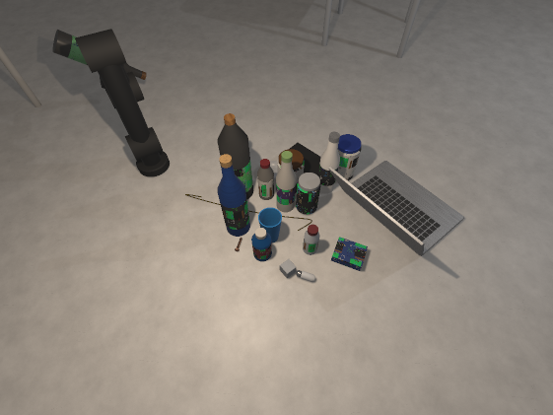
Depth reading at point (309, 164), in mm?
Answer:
1097 millimeters.
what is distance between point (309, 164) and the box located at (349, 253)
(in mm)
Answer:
349 millimeters.
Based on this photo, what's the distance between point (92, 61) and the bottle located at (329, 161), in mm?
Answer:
687 millimeters.
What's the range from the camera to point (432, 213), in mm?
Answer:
1017 millimeters.
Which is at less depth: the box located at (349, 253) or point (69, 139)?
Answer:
The box located at (349, 253).
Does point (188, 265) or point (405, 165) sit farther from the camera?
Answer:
Point (405, 165).
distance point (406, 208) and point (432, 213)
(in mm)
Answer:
79 millimeters.
